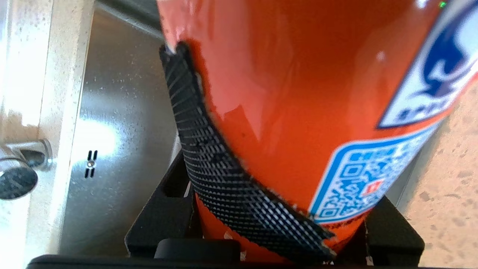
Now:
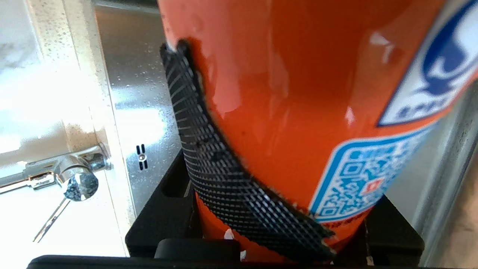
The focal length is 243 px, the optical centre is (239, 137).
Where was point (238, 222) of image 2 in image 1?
on the gripper
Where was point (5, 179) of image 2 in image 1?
out of view
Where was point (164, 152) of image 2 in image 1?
[115, 164]
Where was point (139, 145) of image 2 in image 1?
[93, 150]
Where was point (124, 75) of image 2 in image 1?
[101, 78]
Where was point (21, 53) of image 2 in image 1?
out of view
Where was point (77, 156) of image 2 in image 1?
[12, 148]
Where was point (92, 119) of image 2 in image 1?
[40, 113]
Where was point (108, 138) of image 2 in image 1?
[61, 136]
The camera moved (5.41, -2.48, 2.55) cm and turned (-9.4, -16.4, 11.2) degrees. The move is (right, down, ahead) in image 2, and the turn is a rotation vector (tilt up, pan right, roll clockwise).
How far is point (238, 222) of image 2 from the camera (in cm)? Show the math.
In image 1: it moves with the camera, so can't triangulate
Depth by eye ≈ 7.2 cm
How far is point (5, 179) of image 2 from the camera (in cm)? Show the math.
In image 1: out of view, so can't triangulate
Depth by eye ≈ 33.4 cm
